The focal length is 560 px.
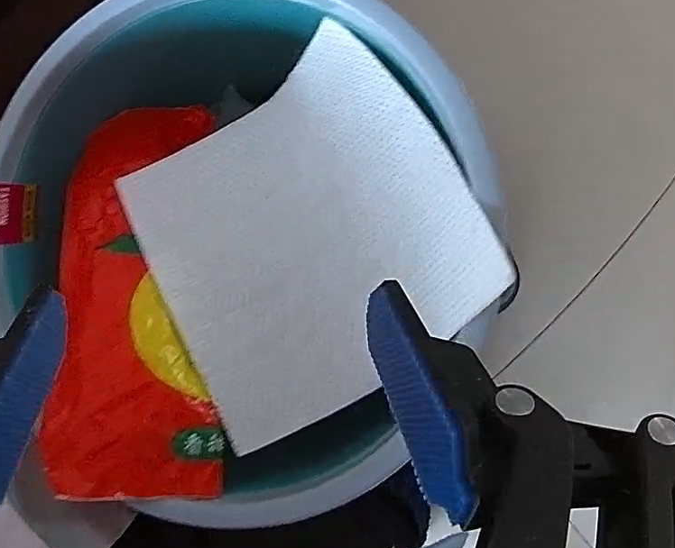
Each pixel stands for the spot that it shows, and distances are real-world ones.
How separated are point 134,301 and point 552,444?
18.6cm

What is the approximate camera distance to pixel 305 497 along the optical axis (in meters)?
0.198

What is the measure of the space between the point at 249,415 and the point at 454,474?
14.8cm

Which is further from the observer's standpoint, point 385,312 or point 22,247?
point 22,247

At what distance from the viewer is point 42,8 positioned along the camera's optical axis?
518 mm

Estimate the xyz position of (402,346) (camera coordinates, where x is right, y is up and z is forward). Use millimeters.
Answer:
(13, -14, 106)

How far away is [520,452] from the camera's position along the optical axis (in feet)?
0.249

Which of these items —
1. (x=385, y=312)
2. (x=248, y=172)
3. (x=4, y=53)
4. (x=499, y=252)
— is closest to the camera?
(x=385, y=312)

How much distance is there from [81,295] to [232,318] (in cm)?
7.0

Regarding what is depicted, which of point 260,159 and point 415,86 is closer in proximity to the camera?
point 415,86

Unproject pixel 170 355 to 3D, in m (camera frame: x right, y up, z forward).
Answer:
(-0.066, -0.035, 0.218)

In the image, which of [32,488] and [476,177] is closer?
[476,177]

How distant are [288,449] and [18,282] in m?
0.153

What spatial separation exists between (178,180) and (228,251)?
0.040 m

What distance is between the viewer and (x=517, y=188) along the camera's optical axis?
1.968 feet

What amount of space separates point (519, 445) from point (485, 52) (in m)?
0.613

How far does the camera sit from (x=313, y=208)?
21.9 centimetres

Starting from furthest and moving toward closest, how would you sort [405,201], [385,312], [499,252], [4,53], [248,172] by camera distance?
[4,53], [248,172], [405,201], [499,252], [385,312]

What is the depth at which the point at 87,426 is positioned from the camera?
0.206 metres

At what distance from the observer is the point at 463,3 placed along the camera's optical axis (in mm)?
607

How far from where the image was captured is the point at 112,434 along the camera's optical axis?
0.205 meters

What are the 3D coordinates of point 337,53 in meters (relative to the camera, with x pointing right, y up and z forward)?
(0.002, 0.089, 0.214)

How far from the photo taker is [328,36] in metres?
0.213
